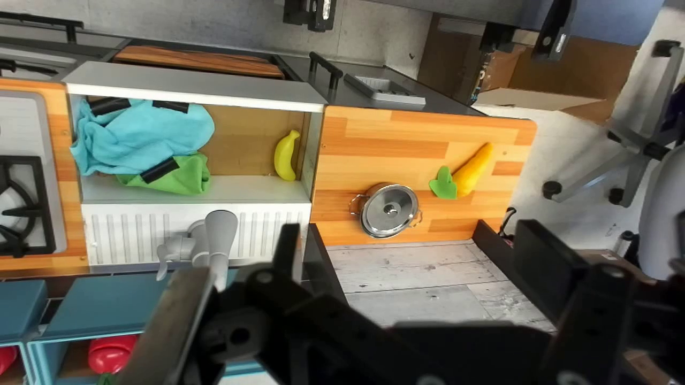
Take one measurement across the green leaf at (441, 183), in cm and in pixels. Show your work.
Physical size ≈ 5.4 cm
Edge pixels: (437, 173), (448, 199)
Size in the image = √((448 − 437)² + (199 − 173)²) = 28 px
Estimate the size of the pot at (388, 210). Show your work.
Physical size ≈ 10.6 cm
Edge pixels: (360, 221), (416, 196)
Size in the image = √((416 − 360)² + (221 − 196)²) = 61 px
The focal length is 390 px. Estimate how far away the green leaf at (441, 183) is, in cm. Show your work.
Distance from the camera = focal length × physical size ÷ size in the image = 390 × 5.4 ÷ 28 = 75.2 cm
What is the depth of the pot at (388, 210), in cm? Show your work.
Distance from the camera = focal length × physical size ÷ size in the image = 390 × 10.6 ÷ 61 = 67.8 cm
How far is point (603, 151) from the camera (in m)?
1.77
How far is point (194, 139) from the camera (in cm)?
60.2
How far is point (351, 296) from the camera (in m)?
0.62
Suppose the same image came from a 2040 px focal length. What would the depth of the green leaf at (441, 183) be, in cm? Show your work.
Distance from the camera = focal length × physical size ÷ size in the image = 2040 × 5.4 ÷ 28 = 393.4 cm
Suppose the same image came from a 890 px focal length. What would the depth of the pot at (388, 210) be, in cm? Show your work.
Distance from the camera = focal length × physical size ÷ size in the image = 890 × 10.6 ÷ 61 = 154.7 cm
